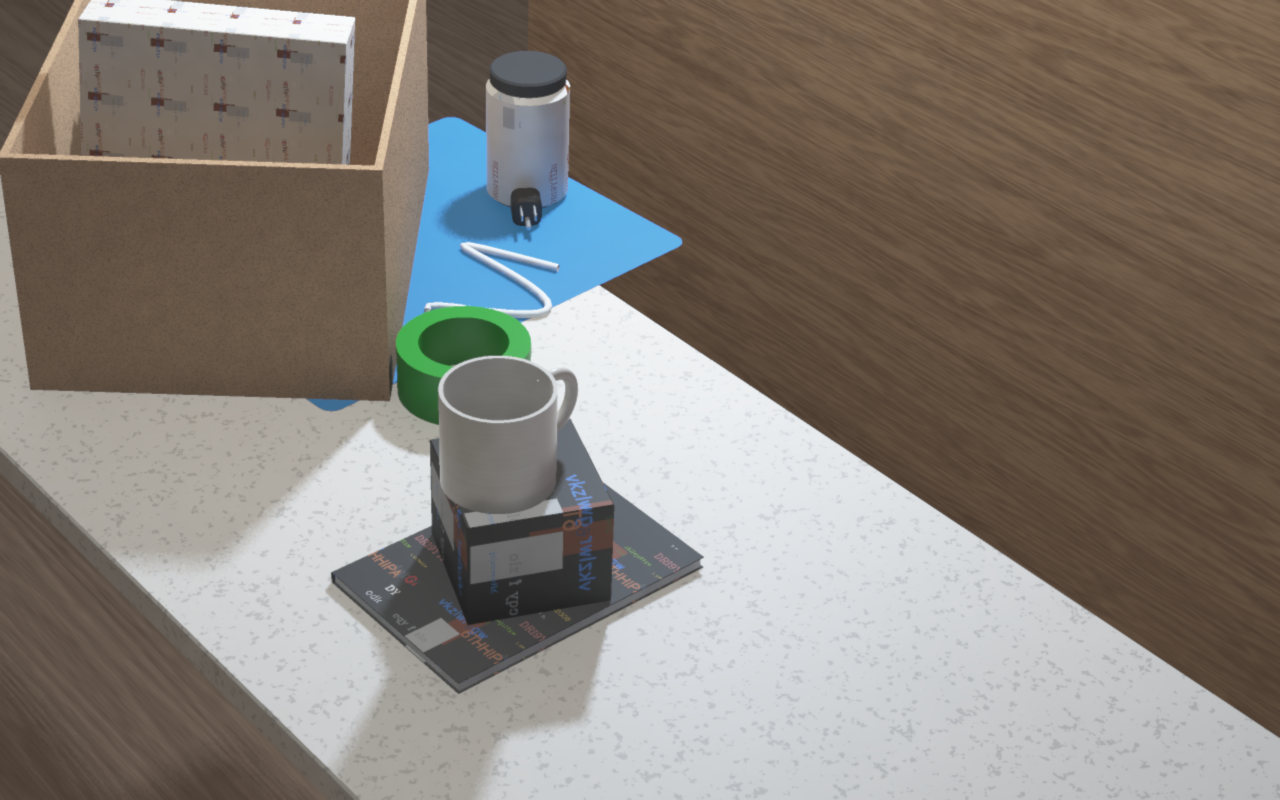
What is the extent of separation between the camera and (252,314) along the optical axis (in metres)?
1.885

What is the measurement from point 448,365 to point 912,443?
598mm

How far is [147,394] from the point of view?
193.0 cm

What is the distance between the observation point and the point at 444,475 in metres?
1.656

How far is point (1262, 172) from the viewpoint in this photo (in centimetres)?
190.1

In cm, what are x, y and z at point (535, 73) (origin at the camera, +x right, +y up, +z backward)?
(-9.7, 30.3, -214.4)

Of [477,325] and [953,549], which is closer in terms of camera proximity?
[953,549]

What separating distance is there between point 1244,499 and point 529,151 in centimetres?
72.3

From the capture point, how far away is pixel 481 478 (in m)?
1.630

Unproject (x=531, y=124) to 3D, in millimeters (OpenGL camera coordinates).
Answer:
(-101, 256, -2145)

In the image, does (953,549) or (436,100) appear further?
(436,100)

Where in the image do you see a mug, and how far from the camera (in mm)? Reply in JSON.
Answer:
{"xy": [501, 449], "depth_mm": 1615}

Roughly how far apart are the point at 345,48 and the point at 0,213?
47.5 centimetres

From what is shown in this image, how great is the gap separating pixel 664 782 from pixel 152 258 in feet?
2.041

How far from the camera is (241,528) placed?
5.857ft

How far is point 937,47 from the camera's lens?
2143mm

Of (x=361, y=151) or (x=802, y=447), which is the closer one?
(x=802, y=447)

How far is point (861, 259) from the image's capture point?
233.3cm
